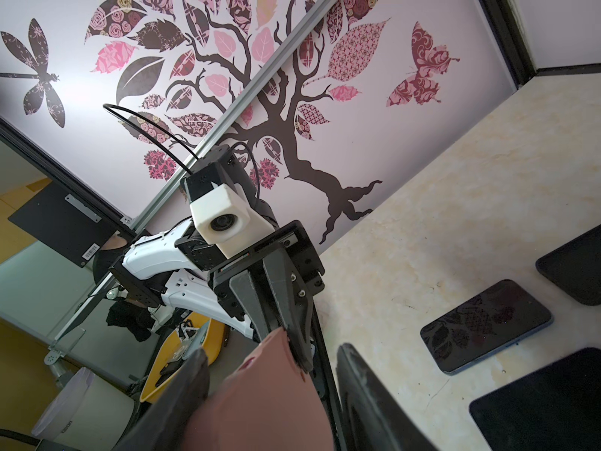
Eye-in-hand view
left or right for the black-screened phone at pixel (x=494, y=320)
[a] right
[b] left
a
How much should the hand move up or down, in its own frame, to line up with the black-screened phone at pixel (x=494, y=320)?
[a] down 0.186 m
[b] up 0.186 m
a
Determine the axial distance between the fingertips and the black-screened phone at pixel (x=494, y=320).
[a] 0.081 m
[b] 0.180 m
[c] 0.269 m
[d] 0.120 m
b
